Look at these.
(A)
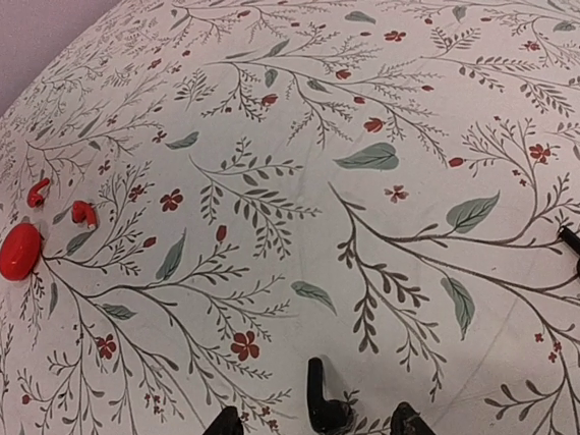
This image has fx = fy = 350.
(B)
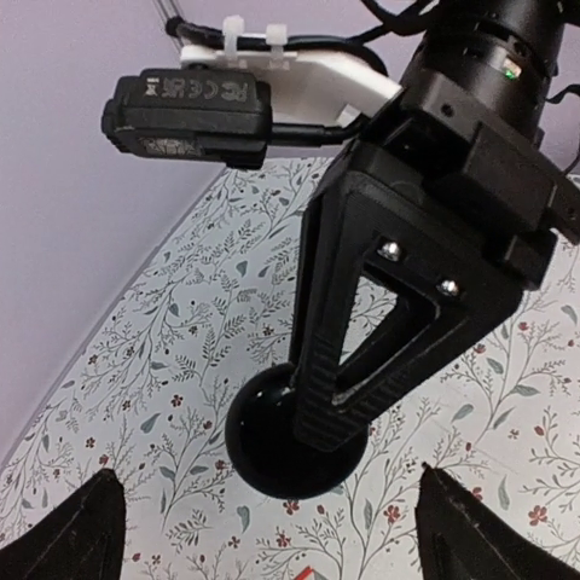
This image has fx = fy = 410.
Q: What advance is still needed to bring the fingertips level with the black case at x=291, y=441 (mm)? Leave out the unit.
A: 27
